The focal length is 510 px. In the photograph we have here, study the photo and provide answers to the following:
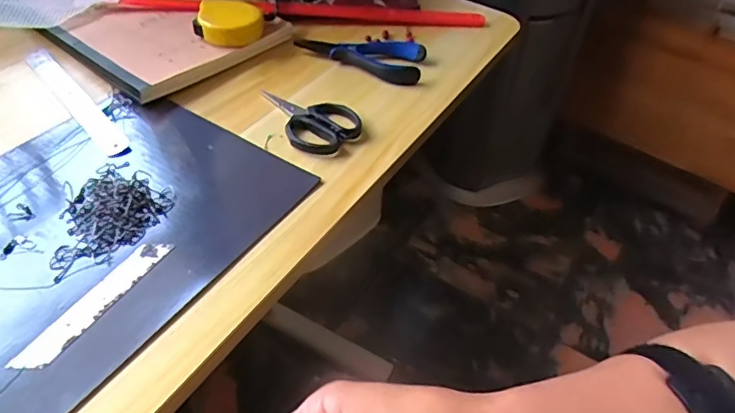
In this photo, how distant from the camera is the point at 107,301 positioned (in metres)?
0.296

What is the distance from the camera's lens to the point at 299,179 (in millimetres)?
379

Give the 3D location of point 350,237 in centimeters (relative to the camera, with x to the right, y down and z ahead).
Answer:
(-4.7, 8.6, 142.1)

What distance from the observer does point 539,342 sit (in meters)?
1.223

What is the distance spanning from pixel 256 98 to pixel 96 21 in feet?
0.583

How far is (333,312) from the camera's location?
4.147ft

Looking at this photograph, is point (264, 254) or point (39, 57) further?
point (39, 57)

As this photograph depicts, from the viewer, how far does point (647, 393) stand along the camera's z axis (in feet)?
0.926

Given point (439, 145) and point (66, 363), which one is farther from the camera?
point (439, 145)

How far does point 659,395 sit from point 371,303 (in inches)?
39.80

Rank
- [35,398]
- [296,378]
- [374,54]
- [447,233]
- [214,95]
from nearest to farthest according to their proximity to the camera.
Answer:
[35,398] < [214,95] < [374,54] < [296,378] < [447,233]

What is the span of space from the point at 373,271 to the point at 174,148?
3.228ft

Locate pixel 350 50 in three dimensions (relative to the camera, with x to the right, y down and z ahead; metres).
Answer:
(-0.016, -0.145, 0.475)

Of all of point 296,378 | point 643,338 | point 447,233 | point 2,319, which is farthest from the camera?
point 447,233

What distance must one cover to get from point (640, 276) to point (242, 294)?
135.4 cm

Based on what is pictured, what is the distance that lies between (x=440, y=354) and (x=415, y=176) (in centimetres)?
57.1

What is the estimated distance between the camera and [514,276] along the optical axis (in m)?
1.353

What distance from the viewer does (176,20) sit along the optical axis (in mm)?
490

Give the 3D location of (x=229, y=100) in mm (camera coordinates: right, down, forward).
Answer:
(-120, -92, 442)

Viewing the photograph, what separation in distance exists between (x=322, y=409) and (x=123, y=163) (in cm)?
23.3

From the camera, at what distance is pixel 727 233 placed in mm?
1485

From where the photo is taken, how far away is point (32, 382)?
26.0cm

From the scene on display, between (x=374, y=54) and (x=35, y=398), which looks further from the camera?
(x=374, y=54)
